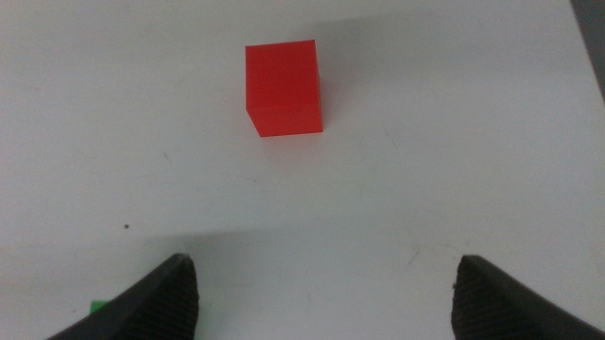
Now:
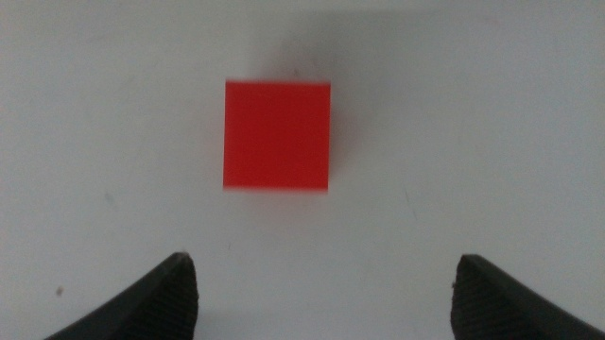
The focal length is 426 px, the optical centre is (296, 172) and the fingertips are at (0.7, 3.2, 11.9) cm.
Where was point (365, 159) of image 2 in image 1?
[350, 109]
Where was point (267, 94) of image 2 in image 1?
[273, 51]
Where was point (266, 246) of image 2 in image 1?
[281, 176]
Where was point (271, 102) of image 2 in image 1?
[276, 55]
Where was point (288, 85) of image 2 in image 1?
[286, 43]
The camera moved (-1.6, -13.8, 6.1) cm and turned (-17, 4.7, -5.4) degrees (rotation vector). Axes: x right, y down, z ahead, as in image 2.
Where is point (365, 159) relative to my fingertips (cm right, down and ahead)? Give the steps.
Match in image 1: (350, 109)
Lens distortion: small
With the camera's turn undone = (350, 109) rotated by (17, -4.7, 5.4) degrees = (330, -25)
Parallax in y = -25 - 159 = -184 px
Pixels from centre = -25 - 172 = -197 px
Depth = (focal length × move down - pixels from centre × move ahead) / parallax = (426 × (-13.8) - (-197) × 6.1) / (-184) = (-5878.8 - (-1201.7)) / (-184) = -4677.1 / (-184) = 25.4 cm
Right of the camera = (x - centre x) × depth / focal length = (365 - 296) × 25.4 / 426 = 4.1 cm
Down from the camera = (y - centre y) × depth / focal length = (159 - 172) × 25.4 / 426 = -0.8 cm
Offset = (right, down, depth) - fingertips = (4.1, -0.8, 25.4) - (0.7, 3.2, 11.9) = (3.4, -4.0, 13.5) cm
Between the fingers? no
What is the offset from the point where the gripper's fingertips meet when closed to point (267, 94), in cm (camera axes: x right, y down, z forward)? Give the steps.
Match in image 1: (273, 51)
Lens distortion: small
With the camera's turn undone = (273, 51) rotated by (17, -4.7, 5.4) degrees = (251, -108)
Parallax in y = -108 - 94 = -202 px
Pixels from centre = -108 - 172 = -280 px
Depth = (focal length × move down - pixels from centre × move ahead) / parallax = (426 × (-13.8) - (-280) × 6.1) / (-202) = (-5878.8 - (-1708)) / (-202) = -4170.8 / (-202) = 20.6 cm
Right of the camera = (x - centre x) × depth / focal length = (267 - 296) × 20.6 / 426 = -1.4 cm
Down from the camera = (y - centre y) × depth / focal length = (94 - 172) × 20.6 / 426 = -3.8 cm
Offset = (right, down, depth) - fingertips = (-1.4, -3.8, 20.6) - (0.7, 3.2, 11.9) = (-2.1, -7.0, 8.7) cm
Between the fingers? no
